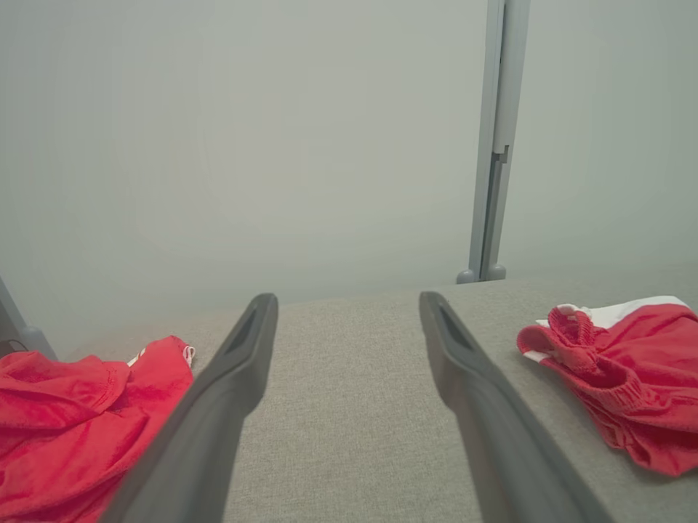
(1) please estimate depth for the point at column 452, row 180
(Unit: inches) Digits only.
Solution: 28
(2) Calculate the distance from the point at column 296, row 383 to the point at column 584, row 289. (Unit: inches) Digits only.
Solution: 15
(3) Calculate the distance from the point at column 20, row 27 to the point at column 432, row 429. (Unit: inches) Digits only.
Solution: 32
